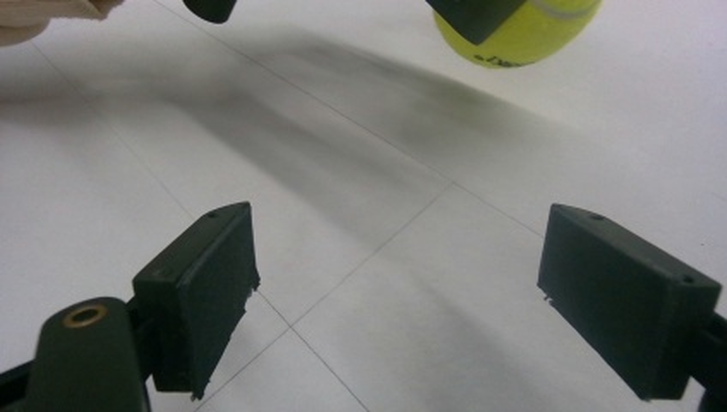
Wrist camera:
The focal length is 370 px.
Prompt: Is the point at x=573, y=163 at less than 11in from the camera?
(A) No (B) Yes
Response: B

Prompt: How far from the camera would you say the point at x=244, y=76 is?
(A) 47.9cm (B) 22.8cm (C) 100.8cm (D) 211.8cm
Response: B

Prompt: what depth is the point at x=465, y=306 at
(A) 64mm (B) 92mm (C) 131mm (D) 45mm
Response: C

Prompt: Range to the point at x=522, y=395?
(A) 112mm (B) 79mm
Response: A

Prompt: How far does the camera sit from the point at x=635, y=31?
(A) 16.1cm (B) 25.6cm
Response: B

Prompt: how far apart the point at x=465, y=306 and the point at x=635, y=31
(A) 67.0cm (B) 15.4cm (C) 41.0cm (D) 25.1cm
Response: D

